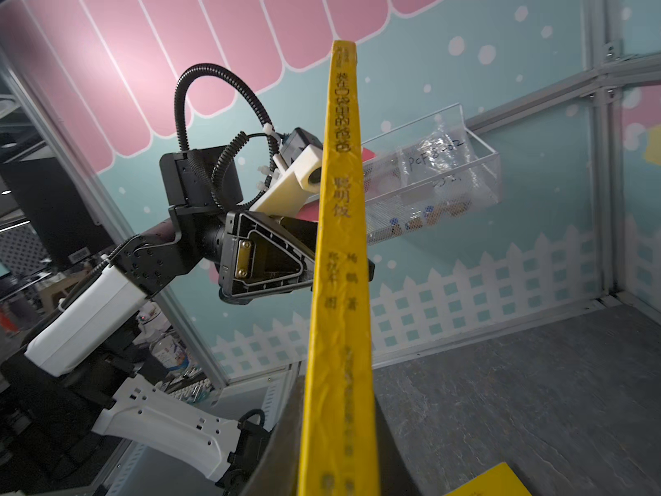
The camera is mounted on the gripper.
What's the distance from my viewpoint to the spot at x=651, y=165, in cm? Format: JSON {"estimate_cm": 46.0}
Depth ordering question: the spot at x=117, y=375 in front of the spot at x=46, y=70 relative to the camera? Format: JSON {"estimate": true}
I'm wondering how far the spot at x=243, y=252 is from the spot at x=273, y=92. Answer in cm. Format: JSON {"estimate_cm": 41.1}
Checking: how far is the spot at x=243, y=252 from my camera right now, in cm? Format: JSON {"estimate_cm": 23.4}
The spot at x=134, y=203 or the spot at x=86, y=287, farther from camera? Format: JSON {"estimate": "spot at x=134, y=203"}
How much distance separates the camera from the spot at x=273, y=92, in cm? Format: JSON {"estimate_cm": 52.8}
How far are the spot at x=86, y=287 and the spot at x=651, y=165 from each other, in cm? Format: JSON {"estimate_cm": 85.5}
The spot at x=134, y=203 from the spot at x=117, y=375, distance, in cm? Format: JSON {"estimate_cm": 40.6}
